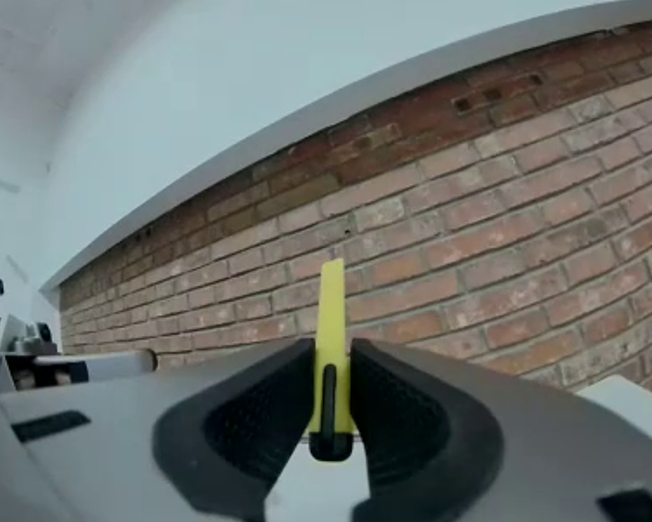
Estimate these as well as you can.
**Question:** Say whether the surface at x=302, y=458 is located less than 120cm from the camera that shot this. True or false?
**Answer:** true

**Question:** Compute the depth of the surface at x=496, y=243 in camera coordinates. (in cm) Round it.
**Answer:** Looks like 43cm.

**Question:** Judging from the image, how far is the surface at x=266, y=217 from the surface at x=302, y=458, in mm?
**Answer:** It's about 557mm.

